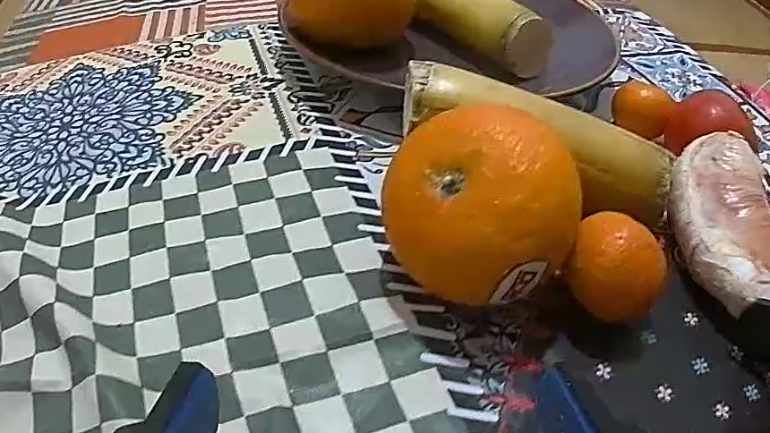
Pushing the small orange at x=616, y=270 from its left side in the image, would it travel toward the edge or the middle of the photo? the edge
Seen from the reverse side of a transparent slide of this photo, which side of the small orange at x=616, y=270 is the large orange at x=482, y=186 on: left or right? right
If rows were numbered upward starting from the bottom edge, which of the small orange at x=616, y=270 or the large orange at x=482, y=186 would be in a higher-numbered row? the large orange
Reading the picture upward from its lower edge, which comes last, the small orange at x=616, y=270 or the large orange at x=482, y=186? the large orange
